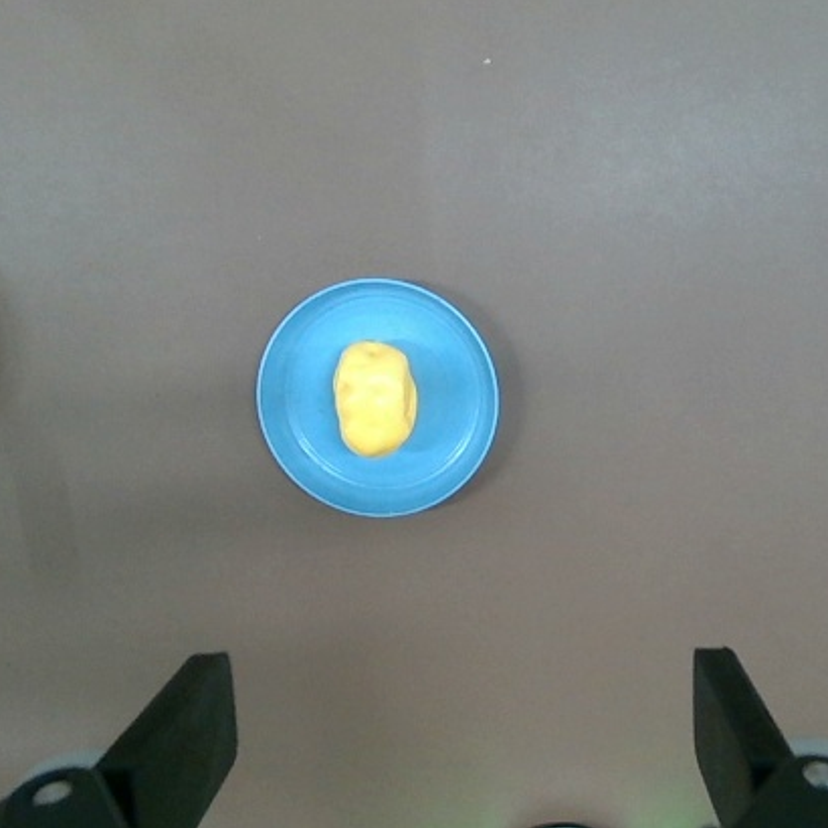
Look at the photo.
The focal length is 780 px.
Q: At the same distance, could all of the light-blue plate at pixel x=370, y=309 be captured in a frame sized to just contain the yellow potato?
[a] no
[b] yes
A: a
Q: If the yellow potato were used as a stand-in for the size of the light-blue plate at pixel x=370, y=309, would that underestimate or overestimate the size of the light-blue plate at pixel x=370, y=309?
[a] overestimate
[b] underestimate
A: b
